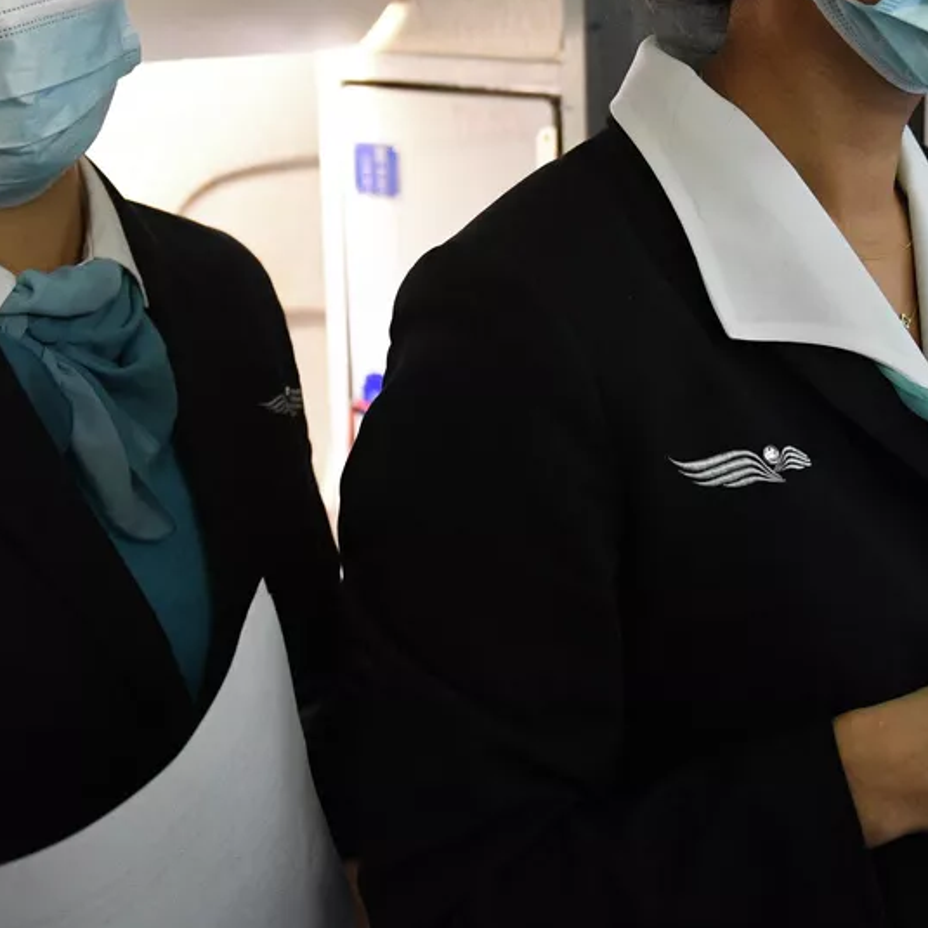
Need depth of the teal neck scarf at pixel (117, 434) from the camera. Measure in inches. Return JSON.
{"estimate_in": 44.0}
